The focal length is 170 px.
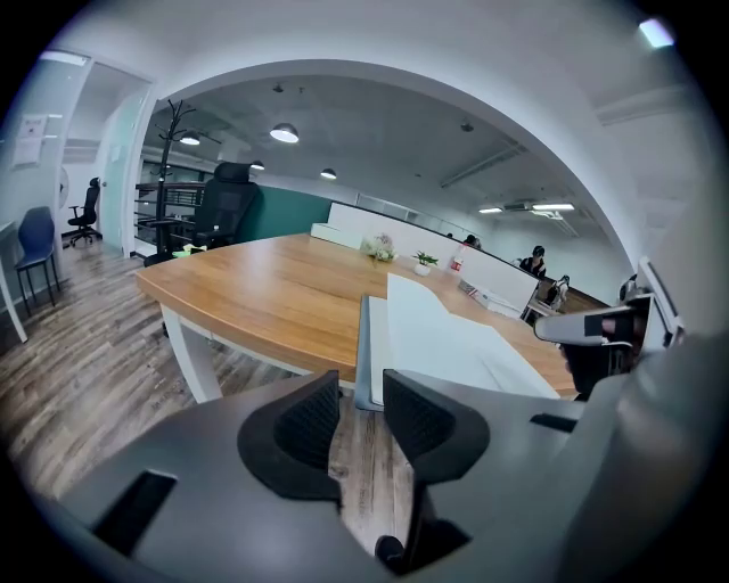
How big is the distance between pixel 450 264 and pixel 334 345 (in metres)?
1.123

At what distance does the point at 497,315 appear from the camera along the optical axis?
17.83 inches

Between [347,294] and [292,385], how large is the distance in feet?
0.716

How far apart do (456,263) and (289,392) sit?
1.179 m

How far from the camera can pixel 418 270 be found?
64.1 cm

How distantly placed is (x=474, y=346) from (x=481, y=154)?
4617 millimetres

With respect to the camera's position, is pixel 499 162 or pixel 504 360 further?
pixel 499 162

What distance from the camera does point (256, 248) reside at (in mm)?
384

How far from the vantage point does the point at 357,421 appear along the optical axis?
731 mm

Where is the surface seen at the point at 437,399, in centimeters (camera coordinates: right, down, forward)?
(3.5, 5.1, 6.6)

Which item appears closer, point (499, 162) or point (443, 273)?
point (443, 273)

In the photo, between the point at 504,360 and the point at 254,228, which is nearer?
the point at 504,360

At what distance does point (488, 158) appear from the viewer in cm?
274.4

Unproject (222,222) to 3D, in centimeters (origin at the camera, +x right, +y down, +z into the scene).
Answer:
(-95.3, -45.1, 95.2)

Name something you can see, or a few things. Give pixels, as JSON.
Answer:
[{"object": "notebook", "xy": [444, 342]}]

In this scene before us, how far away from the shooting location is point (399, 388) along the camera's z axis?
9.1 centimetres

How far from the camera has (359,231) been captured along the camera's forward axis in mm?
1051

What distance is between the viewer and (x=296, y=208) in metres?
1.050
